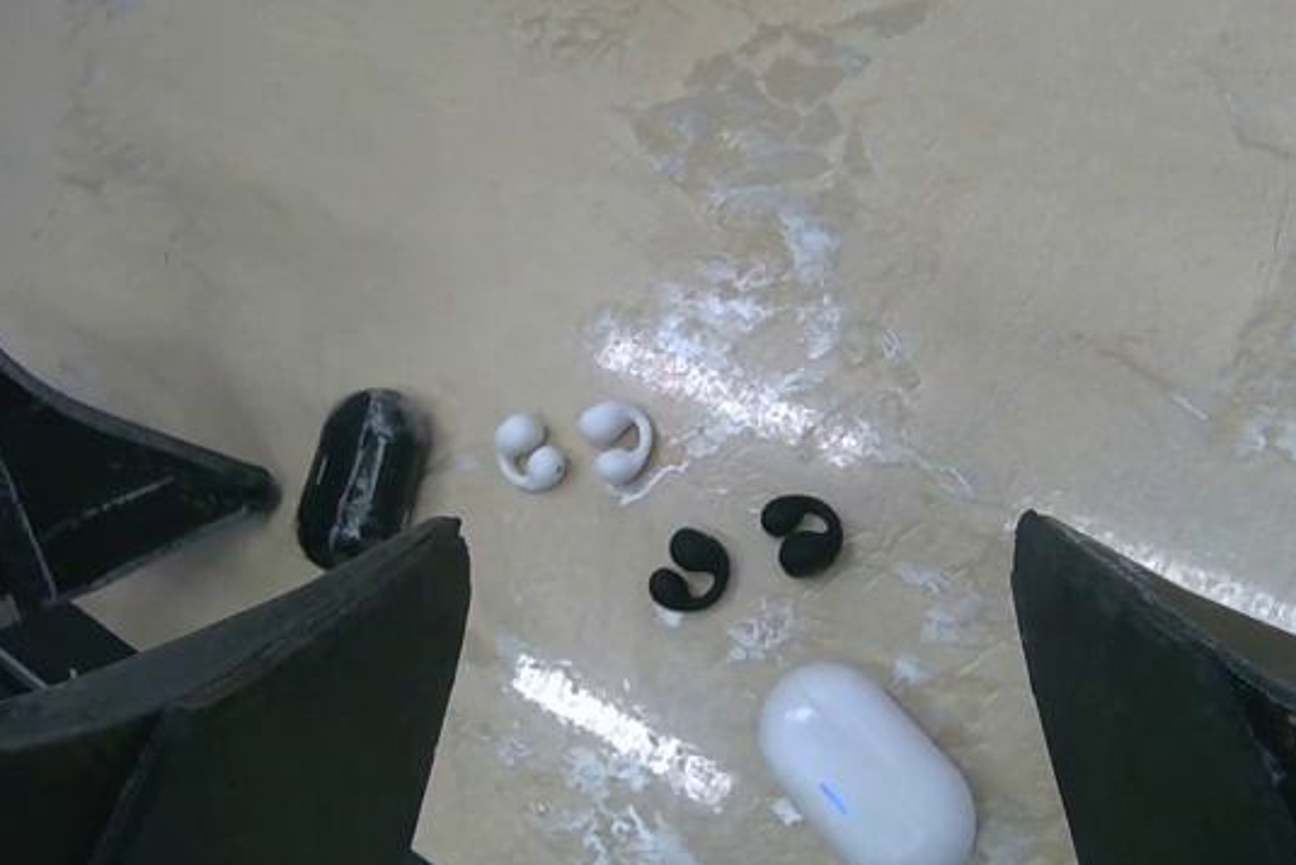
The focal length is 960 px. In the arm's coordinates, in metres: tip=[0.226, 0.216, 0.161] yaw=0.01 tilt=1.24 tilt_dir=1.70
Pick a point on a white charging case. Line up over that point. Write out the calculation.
White charging case: pixel (858, 769)
Where the gripper would land: (903, 642)
Gap right in the picture ≈ -0.010 m
Gap up in the picture ≈ -0.035 m
Picture right, in the arm's axes = (cos(yaw), sin(yaw)) = (cos(0.01), sin(0.01)) = (1.000, 0.010)
Picture up, in the arm's axes = (-sin(yaw), cos(yaw)) = (-0.010, 1.000)
Move = gap right × picture right + gap up × picture up = -0.010 × (1.000, 0.010) + (-0.035) × (-0.010, 1.000) = (-0.010, -0.035) m
Goal = tip + move = (0.226, 0.216) + (-0.010, -0.035) = (0.216, 0.181) m
Distance to move = √((-0.010)² + (-0.035)²) = 0.036 m
Lined up to begin with (within 0.02 m)? 0.036 ≥ 0.02, so no
